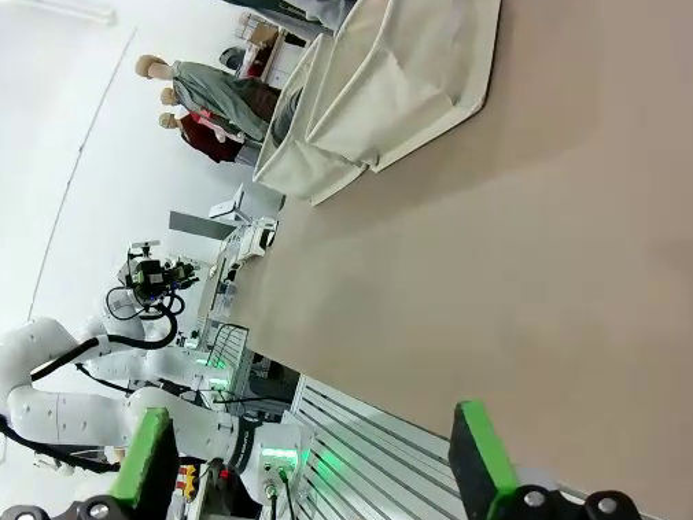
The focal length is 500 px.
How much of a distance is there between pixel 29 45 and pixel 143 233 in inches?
91.67

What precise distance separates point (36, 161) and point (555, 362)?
4879 millimetres

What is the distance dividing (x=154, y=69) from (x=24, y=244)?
263.5 centimetres

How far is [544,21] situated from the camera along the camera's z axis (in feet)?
1.44

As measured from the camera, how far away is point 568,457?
10.70 inches

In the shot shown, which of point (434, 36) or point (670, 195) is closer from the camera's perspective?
point (670, 195)

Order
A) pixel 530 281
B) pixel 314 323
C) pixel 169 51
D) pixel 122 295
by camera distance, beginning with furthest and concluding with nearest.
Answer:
pixel 169 51 > pixel 122 295 > pixel 314 323 > pixel 530 281

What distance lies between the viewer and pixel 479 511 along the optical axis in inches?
4.02

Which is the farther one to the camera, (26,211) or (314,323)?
(26,211)

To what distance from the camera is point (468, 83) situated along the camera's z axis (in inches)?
19.49

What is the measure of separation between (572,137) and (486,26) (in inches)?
8.54

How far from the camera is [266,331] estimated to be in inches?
42.53

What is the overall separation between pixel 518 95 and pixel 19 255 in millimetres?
4679

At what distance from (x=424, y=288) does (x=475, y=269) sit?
0.08 m

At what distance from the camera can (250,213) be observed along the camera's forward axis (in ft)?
9.11

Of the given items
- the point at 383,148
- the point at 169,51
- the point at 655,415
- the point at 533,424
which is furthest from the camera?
the point at 169,51

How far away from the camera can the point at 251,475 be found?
1.00 metres

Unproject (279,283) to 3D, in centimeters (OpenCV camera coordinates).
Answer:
(-15.0, 5.2, 110.6)

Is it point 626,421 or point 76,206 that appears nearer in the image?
point 626,421

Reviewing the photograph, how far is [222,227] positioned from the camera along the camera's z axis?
2502mm

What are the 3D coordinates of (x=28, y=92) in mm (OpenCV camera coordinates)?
(-3040, -1679, 3943)

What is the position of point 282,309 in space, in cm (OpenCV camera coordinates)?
(-13.1, 10.0, 100.3)

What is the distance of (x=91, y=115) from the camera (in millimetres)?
4234
